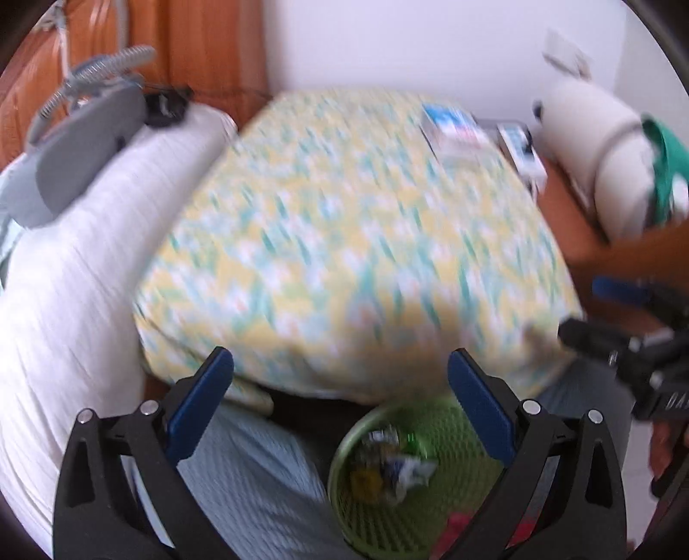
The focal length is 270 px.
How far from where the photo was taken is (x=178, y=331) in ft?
0.58

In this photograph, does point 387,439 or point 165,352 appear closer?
point 165,352

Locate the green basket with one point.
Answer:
[452, 508]

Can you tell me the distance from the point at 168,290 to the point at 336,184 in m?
0.18

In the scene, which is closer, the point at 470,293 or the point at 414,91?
the point at 470,293

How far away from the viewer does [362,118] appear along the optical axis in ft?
1.18

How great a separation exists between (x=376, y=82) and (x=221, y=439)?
64.3cm

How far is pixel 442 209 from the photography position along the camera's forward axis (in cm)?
23.2

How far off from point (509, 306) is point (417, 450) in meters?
0.48

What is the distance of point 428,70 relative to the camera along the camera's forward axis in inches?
16.29

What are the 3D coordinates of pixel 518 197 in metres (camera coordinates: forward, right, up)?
(0.255, 0.215, 0.100)

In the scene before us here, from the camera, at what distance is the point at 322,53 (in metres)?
0.40

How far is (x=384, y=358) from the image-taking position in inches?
6.82

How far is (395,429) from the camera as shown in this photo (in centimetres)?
47.1

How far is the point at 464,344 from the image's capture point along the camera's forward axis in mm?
165

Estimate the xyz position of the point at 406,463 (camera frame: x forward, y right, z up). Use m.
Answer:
(0.446, 0.140, -0.382)

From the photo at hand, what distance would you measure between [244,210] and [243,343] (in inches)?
4.68
